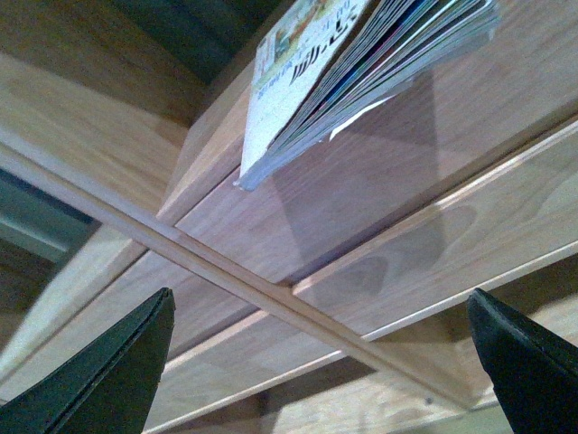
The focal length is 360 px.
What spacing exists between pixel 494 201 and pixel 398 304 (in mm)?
171

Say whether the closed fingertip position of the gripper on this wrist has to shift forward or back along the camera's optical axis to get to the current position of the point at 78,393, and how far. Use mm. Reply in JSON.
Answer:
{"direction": "back", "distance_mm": 38}

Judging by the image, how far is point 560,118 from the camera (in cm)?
27.1

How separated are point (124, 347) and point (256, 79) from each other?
243 mm

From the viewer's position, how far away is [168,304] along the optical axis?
0.097 metres

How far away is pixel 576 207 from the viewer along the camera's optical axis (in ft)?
1.055

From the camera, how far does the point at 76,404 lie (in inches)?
2.39

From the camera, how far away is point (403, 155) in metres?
0.283

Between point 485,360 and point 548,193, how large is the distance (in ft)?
0.943

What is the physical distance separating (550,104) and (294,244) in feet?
0.768

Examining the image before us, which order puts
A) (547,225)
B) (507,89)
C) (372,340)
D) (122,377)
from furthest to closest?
1. (372,340)
2. (547,225)
3. (507,89)
4. (122,377)

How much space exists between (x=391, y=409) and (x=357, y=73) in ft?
2.654

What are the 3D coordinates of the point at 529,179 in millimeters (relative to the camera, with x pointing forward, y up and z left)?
(301, 35, -203)

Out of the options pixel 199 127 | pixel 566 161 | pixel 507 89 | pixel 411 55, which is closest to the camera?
pixel 411 55

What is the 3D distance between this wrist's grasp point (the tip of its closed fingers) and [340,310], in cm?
35.6

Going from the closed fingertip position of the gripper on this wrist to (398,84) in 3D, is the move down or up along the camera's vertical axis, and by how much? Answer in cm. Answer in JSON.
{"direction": "up", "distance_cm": 8.0}

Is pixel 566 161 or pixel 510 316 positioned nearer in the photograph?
pixel 510 316

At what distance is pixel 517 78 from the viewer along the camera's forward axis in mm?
240

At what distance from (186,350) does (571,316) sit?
2.117 feet

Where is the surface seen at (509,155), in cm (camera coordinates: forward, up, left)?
(29.6, 5.5, -18.3)

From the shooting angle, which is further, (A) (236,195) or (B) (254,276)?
(B) (254,276)

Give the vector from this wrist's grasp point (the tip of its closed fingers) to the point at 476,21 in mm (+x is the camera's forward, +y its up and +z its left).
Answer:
(32, 97, -62)

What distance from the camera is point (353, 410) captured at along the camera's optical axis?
0.844m

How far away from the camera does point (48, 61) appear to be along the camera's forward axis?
33.7 centimetres

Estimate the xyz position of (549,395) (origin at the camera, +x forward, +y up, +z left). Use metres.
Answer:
(0.073, -0.036, -0.054)

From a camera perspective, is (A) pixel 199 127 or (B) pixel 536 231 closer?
(B) pixel 536 231

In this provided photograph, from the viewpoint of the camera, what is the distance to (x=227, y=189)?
0.309m
